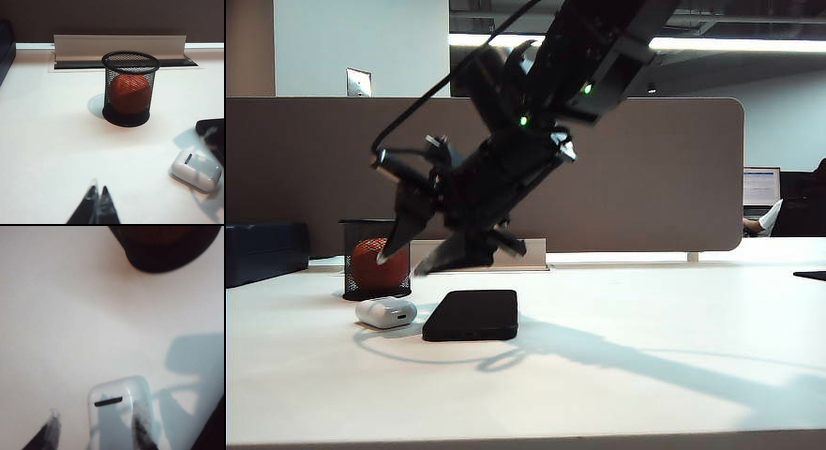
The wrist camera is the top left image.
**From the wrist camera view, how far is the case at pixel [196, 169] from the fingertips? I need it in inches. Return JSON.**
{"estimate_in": 8.2}

